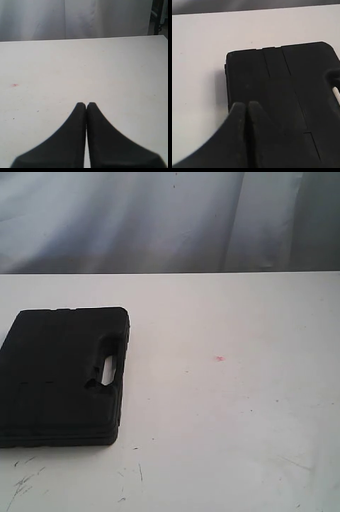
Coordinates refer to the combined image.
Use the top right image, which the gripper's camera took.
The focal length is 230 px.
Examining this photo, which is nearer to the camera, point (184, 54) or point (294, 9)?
point (184, 54)

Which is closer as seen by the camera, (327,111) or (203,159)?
(203,159)

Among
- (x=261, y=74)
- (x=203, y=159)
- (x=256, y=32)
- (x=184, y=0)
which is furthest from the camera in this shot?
(x=184, y=0)

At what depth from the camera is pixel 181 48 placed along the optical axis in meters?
0.534

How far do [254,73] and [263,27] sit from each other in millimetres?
219

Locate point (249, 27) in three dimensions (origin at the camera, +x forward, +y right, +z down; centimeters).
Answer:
(58.7, -1.7, -14.9)

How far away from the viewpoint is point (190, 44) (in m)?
0.543

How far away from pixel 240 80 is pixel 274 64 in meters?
0.075

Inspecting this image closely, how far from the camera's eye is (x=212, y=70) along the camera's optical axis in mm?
491

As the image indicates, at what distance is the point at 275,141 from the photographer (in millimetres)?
80

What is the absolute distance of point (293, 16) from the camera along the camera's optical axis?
0.616m

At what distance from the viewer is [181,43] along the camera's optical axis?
1.789 feet

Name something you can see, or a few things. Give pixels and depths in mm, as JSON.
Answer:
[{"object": "black carrying case", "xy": [295, 86], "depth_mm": 395}]

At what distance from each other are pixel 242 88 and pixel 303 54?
14.3 cm

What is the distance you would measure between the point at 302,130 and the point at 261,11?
40.0 centimetres

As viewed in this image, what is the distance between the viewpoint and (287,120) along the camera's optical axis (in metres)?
0.356

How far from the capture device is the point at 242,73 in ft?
1.351

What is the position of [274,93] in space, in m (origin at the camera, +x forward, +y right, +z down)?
(0.386, 0.031, 0.016)
